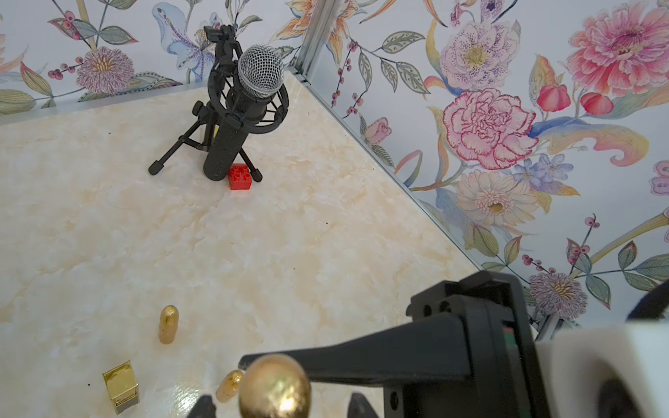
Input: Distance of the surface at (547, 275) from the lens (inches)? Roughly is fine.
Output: I'd say 27 inches.
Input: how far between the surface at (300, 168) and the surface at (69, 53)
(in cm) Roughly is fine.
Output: I'd say 40 centimetres.
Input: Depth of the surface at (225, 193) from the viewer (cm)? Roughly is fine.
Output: That's 52 centimetres.
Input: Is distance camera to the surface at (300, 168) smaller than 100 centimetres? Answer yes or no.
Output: yes
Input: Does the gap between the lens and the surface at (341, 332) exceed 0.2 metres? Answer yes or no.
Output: yes
